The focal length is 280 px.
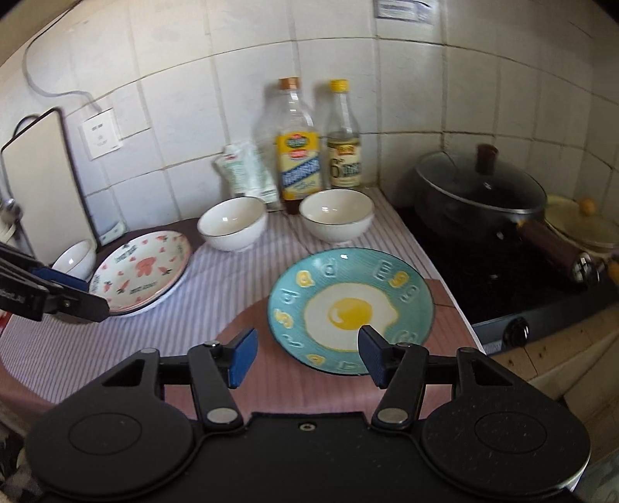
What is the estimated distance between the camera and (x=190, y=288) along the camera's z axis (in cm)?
42.8

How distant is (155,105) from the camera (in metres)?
0.437

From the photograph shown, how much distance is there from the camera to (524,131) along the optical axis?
532mm

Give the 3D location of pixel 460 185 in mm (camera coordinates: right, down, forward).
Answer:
(238, -128, 389)

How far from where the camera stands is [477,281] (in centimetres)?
42.8

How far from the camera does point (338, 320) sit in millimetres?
346

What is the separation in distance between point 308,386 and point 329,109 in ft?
1.553

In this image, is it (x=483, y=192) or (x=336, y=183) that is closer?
(x=483, y=192)

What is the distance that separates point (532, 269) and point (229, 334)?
0.554 meters

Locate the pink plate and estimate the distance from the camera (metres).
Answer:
(141, 271), 0.451 metres

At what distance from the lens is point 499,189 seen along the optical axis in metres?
0.363

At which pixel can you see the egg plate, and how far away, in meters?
[350, 307], 0.359 meters

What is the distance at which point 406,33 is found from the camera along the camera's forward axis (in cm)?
39.3

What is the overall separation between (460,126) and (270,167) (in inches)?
17.36

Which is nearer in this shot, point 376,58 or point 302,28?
point 302,28

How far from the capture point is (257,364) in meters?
0.318

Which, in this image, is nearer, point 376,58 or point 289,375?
point 289,375

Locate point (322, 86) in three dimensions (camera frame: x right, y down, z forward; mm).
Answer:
(29, -342, 463)

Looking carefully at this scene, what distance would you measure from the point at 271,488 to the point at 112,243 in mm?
704
